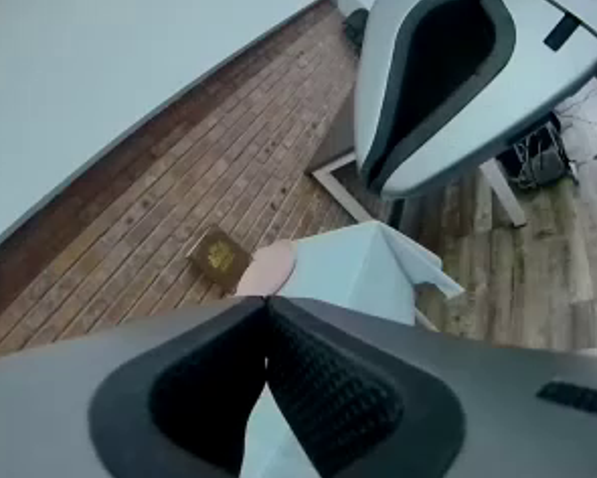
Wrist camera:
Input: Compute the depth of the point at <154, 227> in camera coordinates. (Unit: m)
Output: 1.051 m
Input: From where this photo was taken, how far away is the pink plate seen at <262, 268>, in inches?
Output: 42.9 in
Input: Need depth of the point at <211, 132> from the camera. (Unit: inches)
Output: 49.3 in
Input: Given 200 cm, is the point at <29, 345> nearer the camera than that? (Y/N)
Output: Y
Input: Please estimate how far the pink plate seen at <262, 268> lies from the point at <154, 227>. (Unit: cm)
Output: 41.4 cm
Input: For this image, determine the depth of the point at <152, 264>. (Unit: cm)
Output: 102.9 cm
